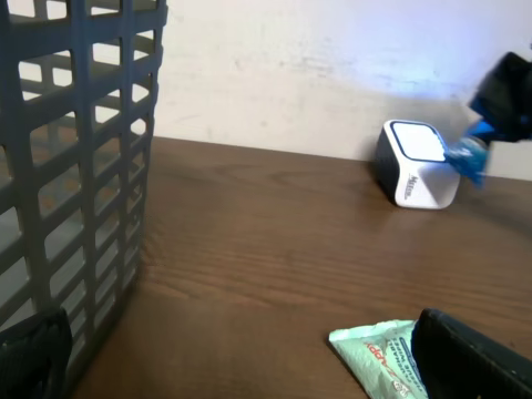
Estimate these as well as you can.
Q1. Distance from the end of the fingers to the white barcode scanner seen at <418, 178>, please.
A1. 44.8 centimetres.

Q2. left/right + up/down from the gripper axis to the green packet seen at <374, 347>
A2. 10.3 centimetres to the right, 14.6 centimetres down.

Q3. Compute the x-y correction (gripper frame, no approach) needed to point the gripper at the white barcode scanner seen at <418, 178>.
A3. 23.6 centimetres to the right, 11.0 centimetres down.

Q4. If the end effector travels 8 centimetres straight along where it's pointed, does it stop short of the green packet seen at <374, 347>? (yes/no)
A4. Yes.

